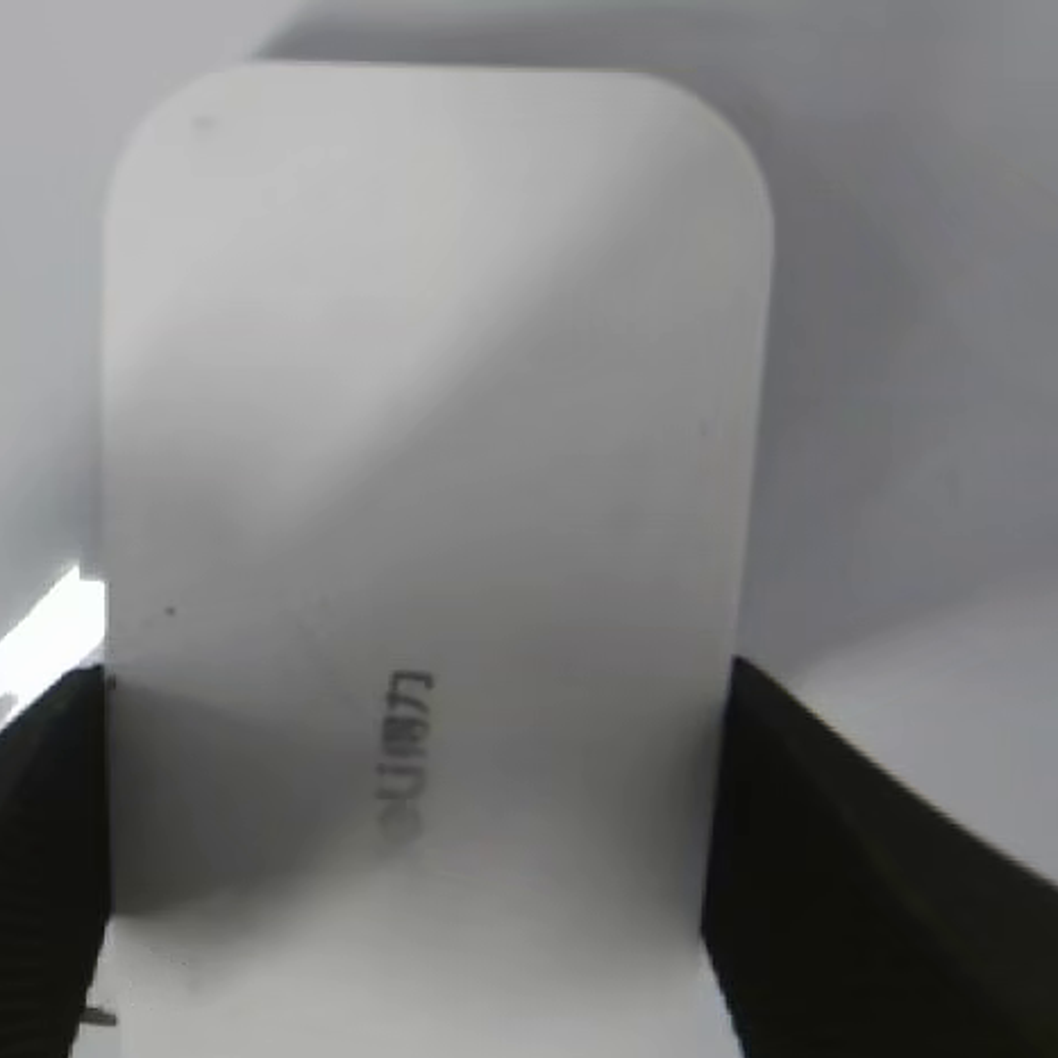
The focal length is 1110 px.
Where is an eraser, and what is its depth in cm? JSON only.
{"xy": [430, 455], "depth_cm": 10.9}
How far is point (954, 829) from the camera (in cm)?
8.4
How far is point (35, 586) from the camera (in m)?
0.152
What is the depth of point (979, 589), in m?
0.144
